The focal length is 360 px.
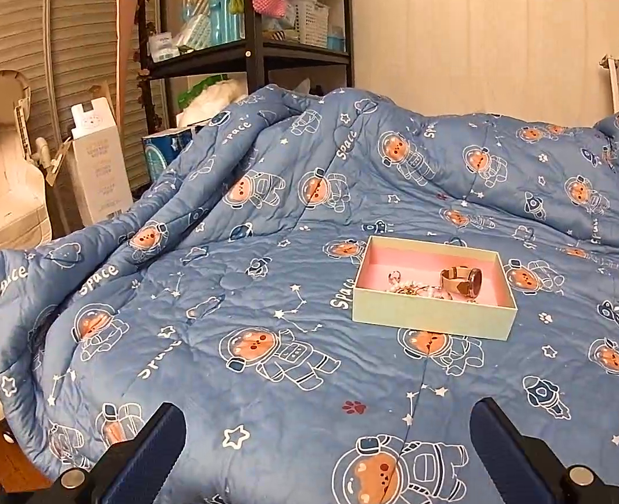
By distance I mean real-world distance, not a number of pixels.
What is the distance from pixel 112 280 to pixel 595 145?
1.113 m

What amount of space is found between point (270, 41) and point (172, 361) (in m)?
0.931

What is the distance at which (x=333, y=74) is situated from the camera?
154.9cm

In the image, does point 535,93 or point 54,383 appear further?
point 535,93

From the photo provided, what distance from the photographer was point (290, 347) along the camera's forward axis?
1.246ft

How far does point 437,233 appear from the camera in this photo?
0.643 m

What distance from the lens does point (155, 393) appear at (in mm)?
319

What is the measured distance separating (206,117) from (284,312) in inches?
29.48

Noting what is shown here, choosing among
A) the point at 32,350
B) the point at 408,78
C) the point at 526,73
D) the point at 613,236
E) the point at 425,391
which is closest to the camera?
the point at 425,391

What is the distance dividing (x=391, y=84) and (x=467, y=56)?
0.372 m

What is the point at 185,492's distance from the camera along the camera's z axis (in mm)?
269

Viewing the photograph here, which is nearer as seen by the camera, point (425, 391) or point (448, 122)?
point (425, 391)

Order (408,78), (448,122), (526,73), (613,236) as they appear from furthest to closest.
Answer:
1. (408,78)
2. (526,73)
3. (448,122)
4. (613,236)

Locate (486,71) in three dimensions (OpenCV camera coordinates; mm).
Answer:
(728, -797, 1252)

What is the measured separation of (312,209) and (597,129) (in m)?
0.861

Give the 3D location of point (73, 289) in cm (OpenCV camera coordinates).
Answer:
(-36.1, 4.4, 45.7)

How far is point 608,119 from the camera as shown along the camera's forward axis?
680 mm

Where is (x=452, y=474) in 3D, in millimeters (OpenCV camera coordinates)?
(113, 173, 226)

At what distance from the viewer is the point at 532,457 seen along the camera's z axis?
0.065 meters

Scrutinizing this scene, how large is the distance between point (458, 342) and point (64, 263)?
550 millimetres

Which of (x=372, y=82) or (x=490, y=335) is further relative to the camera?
(x=372, y=82)

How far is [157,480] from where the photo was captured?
80 millimetres

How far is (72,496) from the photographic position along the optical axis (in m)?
0.053
